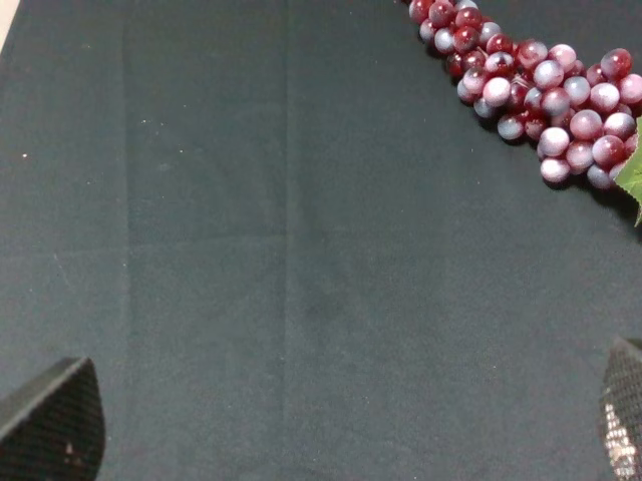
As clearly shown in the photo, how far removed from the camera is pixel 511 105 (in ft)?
1.39

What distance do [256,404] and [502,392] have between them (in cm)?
14.0

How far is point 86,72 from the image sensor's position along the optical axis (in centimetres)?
48.3

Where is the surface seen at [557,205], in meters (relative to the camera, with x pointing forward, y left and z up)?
(0.411, -0.158, 0.021)

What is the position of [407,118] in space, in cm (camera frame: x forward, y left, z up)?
(45.3, -6.5, 8.8)

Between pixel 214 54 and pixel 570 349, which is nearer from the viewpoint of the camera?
pixel 570 349

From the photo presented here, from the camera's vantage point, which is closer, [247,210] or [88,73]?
[247,210]

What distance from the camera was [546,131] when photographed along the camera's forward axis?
0.41 m

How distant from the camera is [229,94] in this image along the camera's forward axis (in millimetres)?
468

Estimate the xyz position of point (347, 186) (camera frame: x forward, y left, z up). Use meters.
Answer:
(0.423, -0.019, 0.035)

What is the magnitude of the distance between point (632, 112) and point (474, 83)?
0.342 feet

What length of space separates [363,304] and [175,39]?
277mm

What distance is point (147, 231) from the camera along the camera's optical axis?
40.7 centimetres

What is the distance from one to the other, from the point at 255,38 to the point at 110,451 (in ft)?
1.08

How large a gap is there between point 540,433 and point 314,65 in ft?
1.01

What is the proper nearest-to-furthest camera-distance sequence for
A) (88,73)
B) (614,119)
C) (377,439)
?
(377,439), (614,119), (88,73)

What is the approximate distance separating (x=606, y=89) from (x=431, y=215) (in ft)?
0.45

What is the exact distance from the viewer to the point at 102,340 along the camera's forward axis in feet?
1.21

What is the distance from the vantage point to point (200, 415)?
13.60 inches

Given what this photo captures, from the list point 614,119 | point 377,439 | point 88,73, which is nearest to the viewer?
point 377,439

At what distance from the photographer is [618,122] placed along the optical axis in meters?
0.39

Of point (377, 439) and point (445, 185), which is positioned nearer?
point (377, 439)

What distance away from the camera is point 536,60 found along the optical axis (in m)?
0.40
